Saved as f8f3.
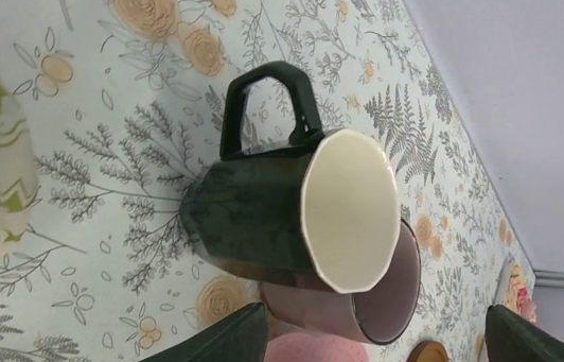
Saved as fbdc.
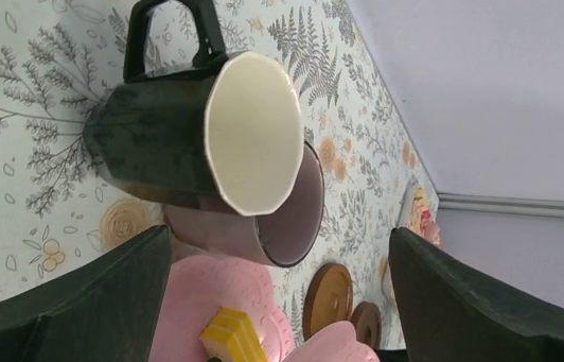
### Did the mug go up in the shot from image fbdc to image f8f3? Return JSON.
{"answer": "no"}

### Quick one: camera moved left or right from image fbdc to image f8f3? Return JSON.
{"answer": "left"}

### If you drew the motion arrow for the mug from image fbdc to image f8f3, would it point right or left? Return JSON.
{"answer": "right"}

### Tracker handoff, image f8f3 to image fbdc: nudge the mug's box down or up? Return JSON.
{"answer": "up"}

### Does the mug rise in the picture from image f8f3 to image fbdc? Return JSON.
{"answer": "yes"}

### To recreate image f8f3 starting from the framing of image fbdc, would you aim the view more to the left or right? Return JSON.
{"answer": "left"}

